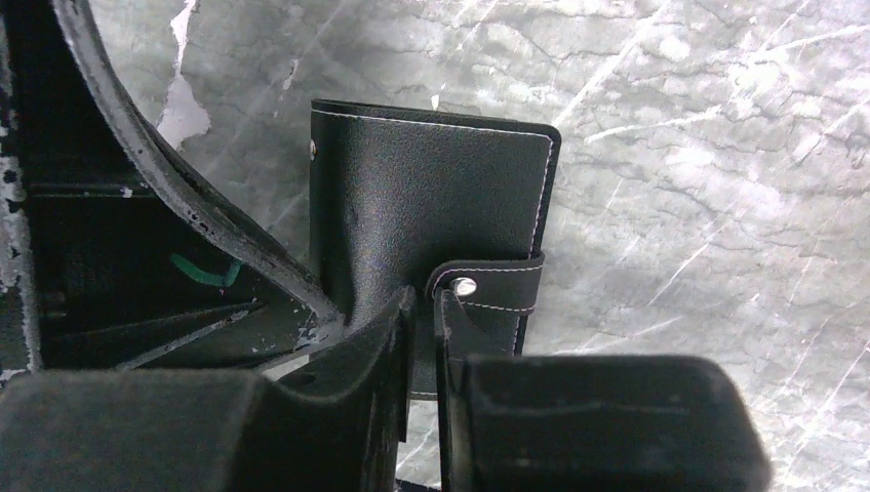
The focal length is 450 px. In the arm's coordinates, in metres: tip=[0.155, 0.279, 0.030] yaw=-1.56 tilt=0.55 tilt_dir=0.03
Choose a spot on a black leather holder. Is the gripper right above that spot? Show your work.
Black leather holder: at (433, 179)
Spot straight below the gripper: (429, 273)
Offset right in the picture ≈ 0.002 m
Offset up in the picture ≈ 0.037 m
Picture right, in the arm's axes = (cos(yaw), sin(yaw)) = (cos(-1.56), sin(-1.56)) = (0.011, -1.000)
Picture up, in the arm's axes = (-sin(yaw), cos(yaw)) = (1.000, 0.011)
Move = offset right × picture right + offset up × picture up = 0.002 × (0.011, -1.000) + 0.037 × (1.000, 0.011) = (0.037, -0.002) m
Target = tip + move = (0.155, 0.279) + (0.037, -0.002) = (0.192, 0.277) m
Distance to move = √(0.037² + (-0.002)²) = 0.037 m
Lined up (within 0.02 m)? 0.037 ≥ 0.02, so no
